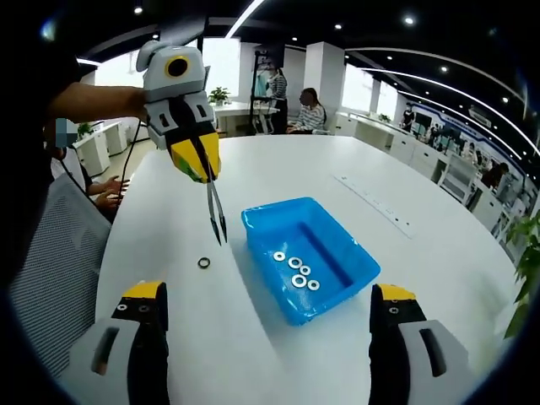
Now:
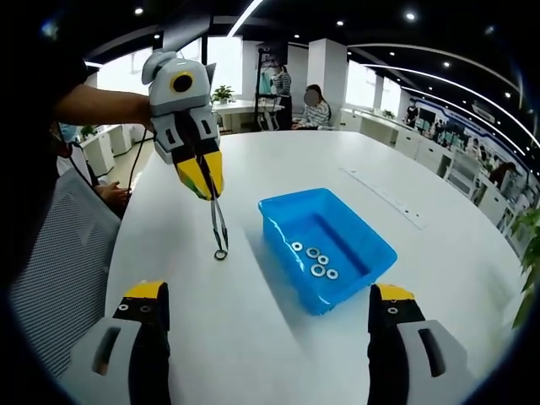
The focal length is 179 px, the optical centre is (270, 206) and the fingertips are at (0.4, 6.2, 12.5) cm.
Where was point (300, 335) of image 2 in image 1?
[280, 346]
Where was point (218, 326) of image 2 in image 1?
[201, 332]
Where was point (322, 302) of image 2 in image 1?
[302, 313]
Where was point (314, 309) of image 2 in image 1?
[293, 320]
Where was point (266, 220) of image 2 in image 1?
[249, 229]
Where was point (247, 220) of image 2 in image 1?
[231, 228]
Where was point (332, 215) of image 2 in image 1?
[317, 225]
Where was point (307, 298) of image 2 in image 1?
[287, 309]
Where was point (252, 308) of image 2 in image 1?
[234, 317]
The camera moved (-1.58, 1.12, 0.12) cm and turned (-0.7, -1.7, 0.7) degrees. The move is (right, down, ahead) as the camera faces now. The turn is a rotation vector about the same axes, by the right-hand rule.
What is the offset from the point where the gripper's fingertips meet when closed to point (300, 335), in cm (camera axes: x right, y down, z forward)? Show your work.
In image 1: (280, 346)
Lens distortion: too large to triangulate
Estimated depth ≈ 15.0 cm
Right of the camera ≈ 3.1 cm
Down from the camera ≈ 13.6 cm
Offset = (right, down, depth) - fingertips = (3.1, 13.6, 15.0) - (0.4, 6.2, 12.5) = (2.7, 7.4, 2.5) cm
Between the fingers? no
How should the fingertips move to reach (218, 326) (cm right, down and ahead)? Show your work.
In image 1: (201, 332)
Lens distortion: too large to triangulate
Estimated depth ≈ 15.4 cm
Right of the camera ≈ -5.7 cm
Down from the camera ≈ 12.8 cm
Offset = (right, down, depth) - fingertips = (-5.7, 12.8, 15.4) - (0.4, 6.2, 12.5) = (-6.1, 6.6, 2.9) cm
Between the fingers? no
